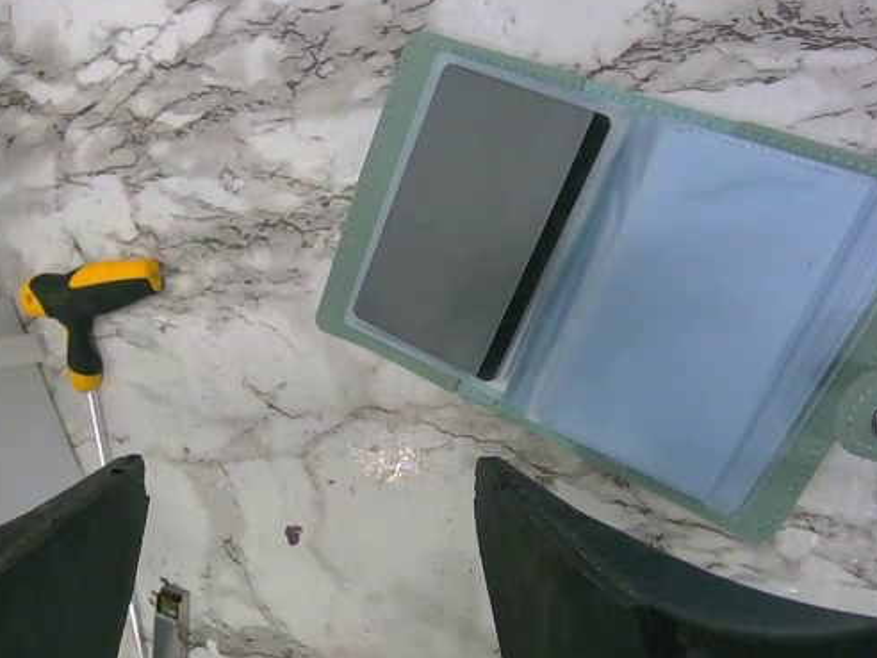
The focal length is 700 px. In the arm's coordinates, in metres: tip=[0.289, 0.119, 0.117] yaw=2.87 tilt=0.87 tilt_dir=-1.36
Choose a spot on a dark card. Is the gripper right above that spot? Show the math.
Dark card: at (473, 216)
Going straight down, the gripper lands at: (468, 403)
Gap right in the picture ≈ 0.006 m
Gap up in the picture ≈ 0.061 m
Picture right, in the arm's axes = (cos(yaw), sin(yaw)) = (cos(2.87), sin(2.87)) = (-0.963, 0.268)
Picture up, in the arm's axes = (-sin(yaw), cos(yaw)) = (-0.268, -0.963)
Move = gap right × picture right + gap up × picture up = 0.006 × (-0.963, 0.268) + 0.061 × (-0.268, -0.963) = (-0.022, -0.057) m
Goal = tip + move = (0.289, 0.119) + (-0.022, -0.057) = (0.267, 0.062) m
Length of the move = √((-0.022)² + (-0.057)²) = 0.061 m
Lined up (within 0.02 m)? 0.061 ≥ 0.02, so no
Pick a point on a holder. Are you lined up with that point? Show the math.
Holder: at (722, 287)
Going straight down, the gripper lands at: (468, 403)
Gap right in the picture ≈ 0.075 m
Gap up in the picture ≈ 0.036 m
Picture right, in the arm's axes = (cos(yaw), sin(yaw)) = (cos(2.87), sin(2.87)) = (-0.963, 0.268)
Picture up, in the arm's axes = (-sin(yaw), cos(yaw)) = (-0.268, -0.963)
Move = gap right × picture right + gap up × picture up = 0.075 × (-0.963, 0.268) + 0.036 × (-0.268, -0.963) = (-0.082, -0.015) m
Goal = tip + move = (0.289, 0.119) + (-0.082, -0.015) = (0.207, 0.104) m
Length of the move = √((-0.082)² + (-0.015)²) = 0.083 m
Lined up (within 0.02 m)? 0.083 ≥ 0.02, so no
